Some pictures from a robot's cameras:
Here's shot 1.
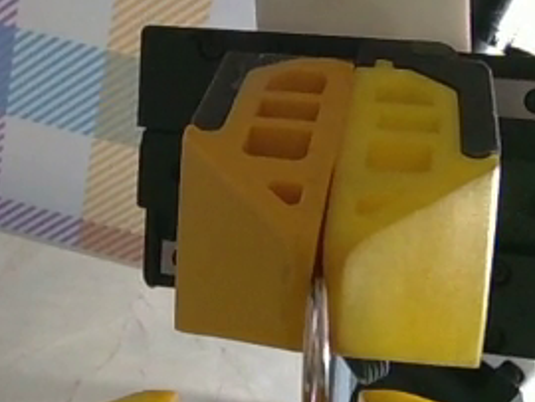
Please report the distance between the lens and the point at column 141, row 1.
27.0 in or so.
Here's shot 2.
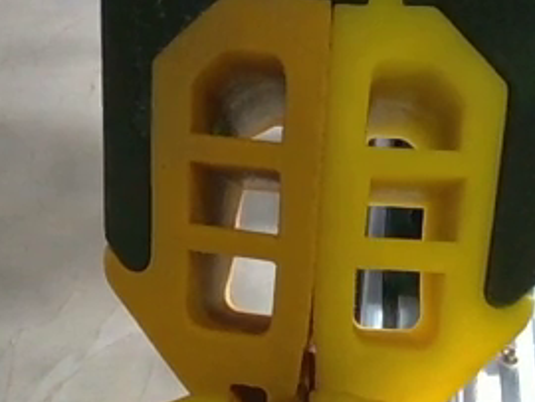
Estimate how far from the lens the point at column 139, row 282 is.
Around 3.7 in.
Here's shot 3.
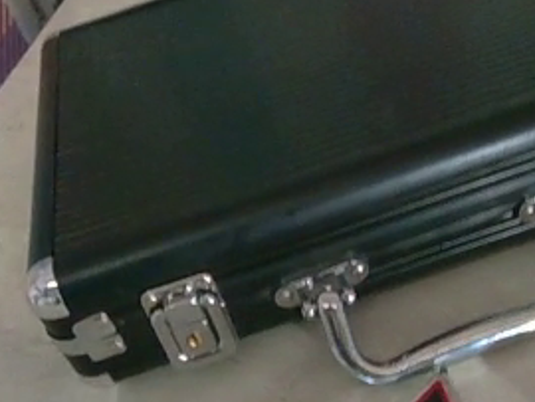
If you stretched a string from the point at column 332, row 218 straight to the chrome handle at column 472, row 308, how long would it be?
Just about 2.7 in.
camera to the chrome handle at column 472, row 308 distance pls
It's 11.6 in away.
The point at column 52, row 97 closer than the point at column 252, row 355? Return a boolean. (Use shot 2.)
False
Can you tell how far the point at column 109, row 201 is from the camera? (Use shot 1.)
Close to 30.3 in.
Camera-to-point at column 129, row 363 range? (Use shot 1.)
22.9 in.
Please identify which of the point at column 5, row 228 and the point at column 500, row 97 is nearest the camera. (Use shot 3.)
The point at column 500, row 97, I think.
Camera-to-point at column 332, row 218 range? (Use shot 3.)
I'd estimate 10.7 in.
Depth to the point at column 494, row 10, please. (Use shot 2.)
Close to 3.2 in.
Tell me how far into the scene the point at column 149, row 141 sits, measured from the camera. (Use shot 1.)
7.1 in.
